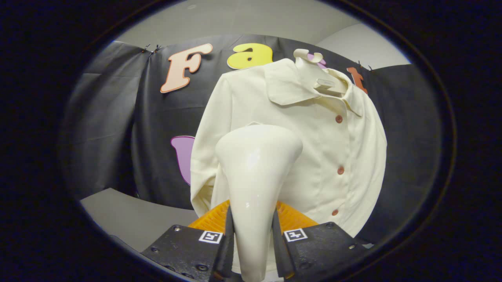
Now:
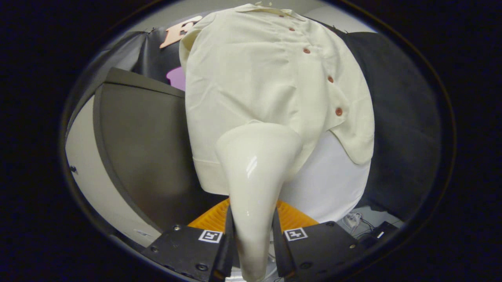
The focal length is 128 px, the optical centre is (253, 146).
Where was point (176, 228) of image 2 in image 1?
on the gripper
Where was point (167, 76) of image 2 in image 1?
[171, 139]
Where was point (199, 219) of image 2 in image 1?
on the gripper
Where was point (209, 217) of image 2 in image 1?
on the gripper
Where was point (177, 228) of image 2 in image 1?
on the gripper
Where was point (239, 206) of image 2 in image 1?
moved
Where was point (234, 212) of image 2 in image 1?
on the gripper
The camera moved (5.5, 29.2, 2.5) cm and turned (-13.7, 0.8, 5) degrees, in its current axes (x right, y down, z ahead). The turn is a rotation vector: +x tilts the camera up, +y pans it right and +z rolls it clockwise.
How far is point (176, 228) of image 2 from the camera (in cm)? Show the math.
Match in image 1: it moves with the camera, so can't triangulate
Estimated depth ≈ 6.0 cm
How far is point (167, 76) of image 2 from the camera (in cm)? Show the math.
Match in image 1: (171, 139)
Lens distortion: too large to triangulate
Estimated depth ≈ 44.3 cm
